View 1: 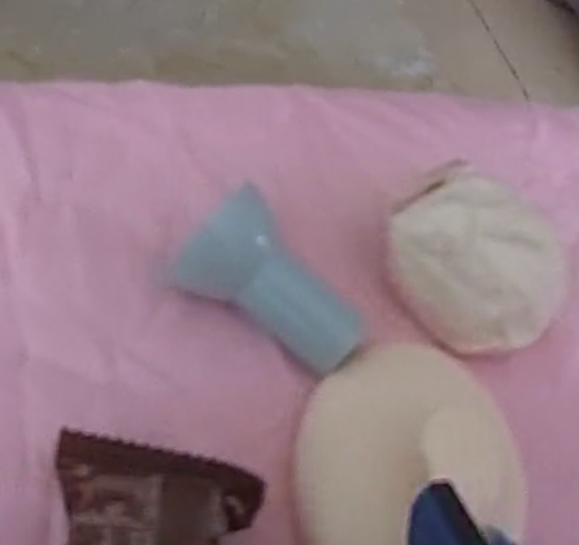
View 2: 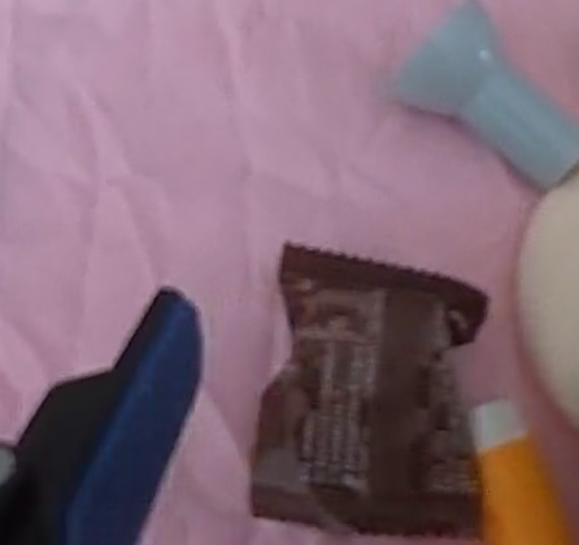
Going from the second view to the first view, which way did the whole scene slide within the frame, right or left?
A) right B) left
B
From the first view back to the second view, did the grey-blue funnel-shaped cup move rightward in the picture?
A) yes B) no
A
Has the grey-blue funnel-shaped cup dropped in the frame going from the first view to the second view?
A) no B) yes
A
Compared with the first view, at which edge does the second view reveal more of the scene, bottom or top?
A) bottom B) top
A
